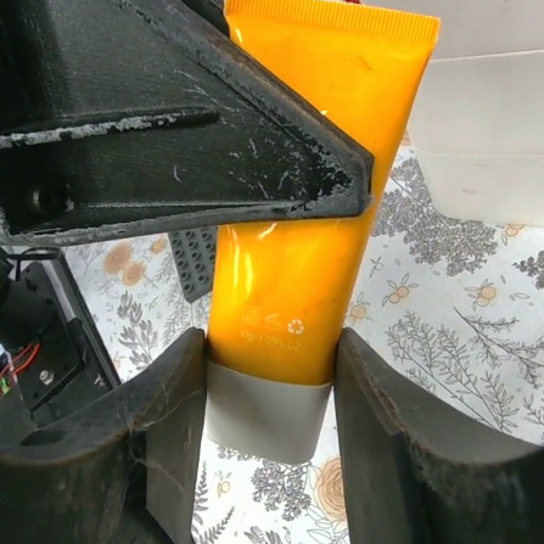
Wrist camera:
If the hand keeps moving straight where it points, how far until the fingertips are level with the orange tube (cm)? Approx. 2.7 cm.
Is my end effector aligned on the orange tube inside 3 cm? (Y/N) N.
